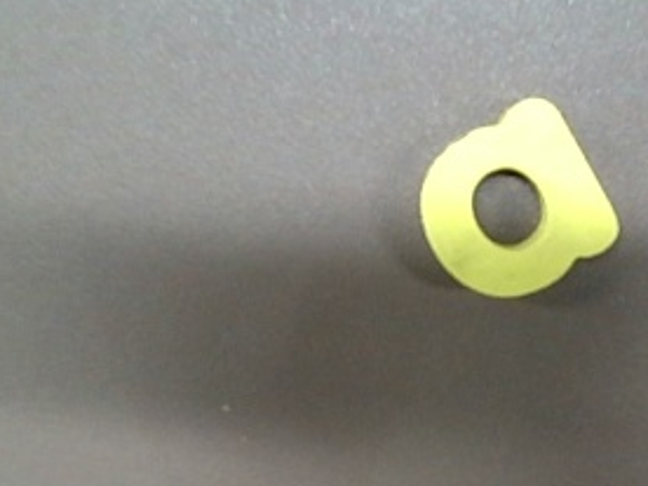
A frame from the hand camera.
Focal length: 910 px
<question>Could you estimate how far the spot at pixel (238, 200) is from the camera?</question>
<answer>0.140 m.</answer>
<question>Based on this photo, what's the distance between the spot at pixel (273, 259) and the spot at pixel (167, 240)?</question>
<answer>0.016 m.</answer>
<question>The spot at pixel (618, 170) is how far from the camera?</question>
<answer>0.133 m.</answer>
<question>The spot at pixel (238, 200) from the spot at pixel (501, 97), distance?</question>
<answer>0.042 m.</answer>
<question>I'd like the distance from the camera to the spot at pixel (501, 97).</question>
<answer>0.134 m.</answer>
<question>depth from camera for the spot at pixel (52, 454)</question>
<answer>0.148 m.</answer>
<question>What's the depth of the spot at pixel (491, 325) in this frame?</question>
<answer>0.138 m.</answer>
